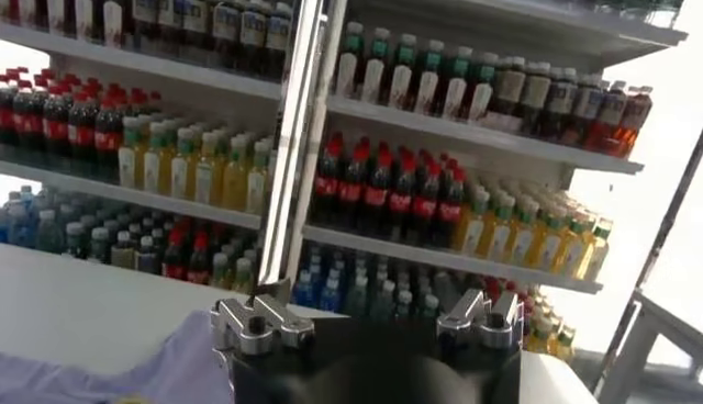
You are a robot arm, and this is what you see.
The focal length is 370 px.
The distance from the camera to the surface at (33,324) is 0.367 m.
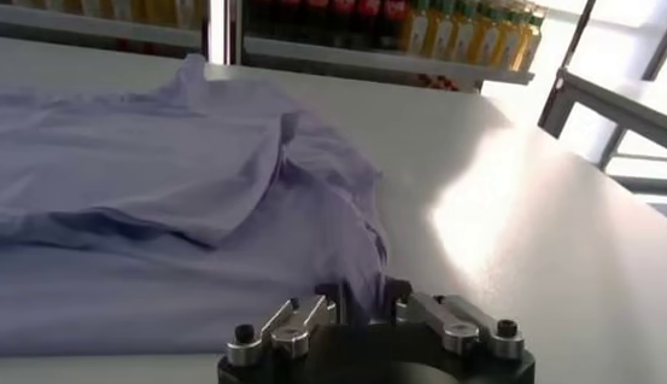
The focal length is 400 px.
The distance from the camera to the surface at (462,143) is 0.478 m.
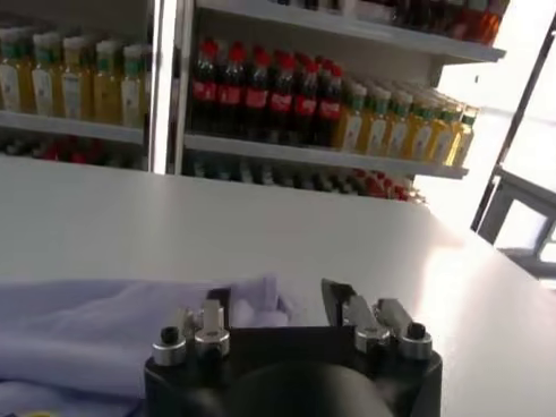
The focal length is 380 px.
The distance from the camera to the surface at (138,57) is 0.956 m.
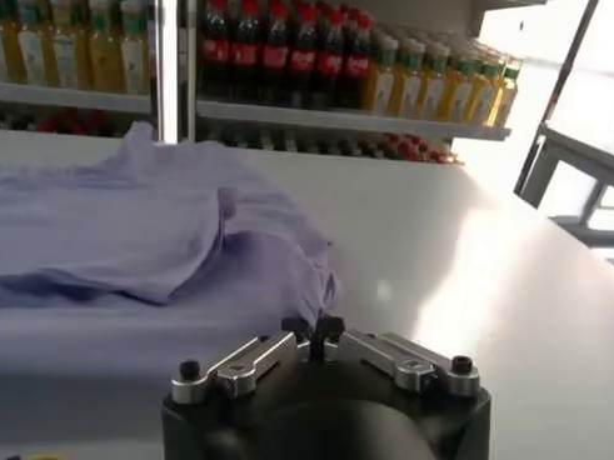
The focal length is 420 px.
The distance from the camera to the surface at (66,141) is 0.493 m.
